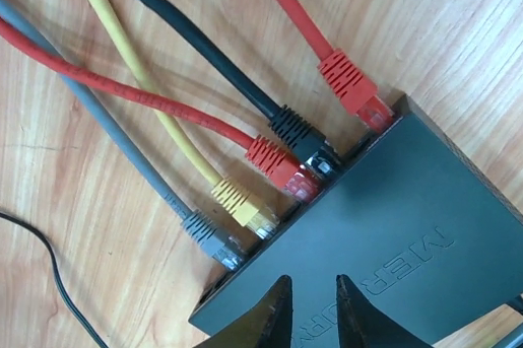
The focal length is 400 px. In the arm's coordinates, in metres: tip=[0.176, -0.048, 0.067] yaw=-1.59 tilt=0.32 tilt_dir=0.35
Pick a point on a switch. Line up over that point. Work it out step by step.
Switch: pixel (404, 265)
Where the gripper would land: (323, 242)
Gap right in the picture ≈ 0.037 m
Gap up in the picture ≈ -0.009 m
Picture right, in the arm's axes = (cos(yaw), sin(yaw)) = (cos(-1.59), sin(-1.59)) = (-0.019, -1.000)
Picture up, in the arm's axes = (-sin(yaw), cos(yaw)) = (1.000, -0.019)
Move = gap right * picture right + gap up * picture up = 0.037 * (-0.019, -1.000) + (-0.009) * (1.000, -0.019) = (-0.010, -0.037) m
Target = tip + move = (0.176, -0.048) + (-0.010, -0.037) = (0.166, -0.085) m
Length of the move = sqrt((-0.010)^2 + (-0.037)^2) = 0.038 m
Lined up to begin with (within 0.02 m)? 0.038 >= 0.02, so no
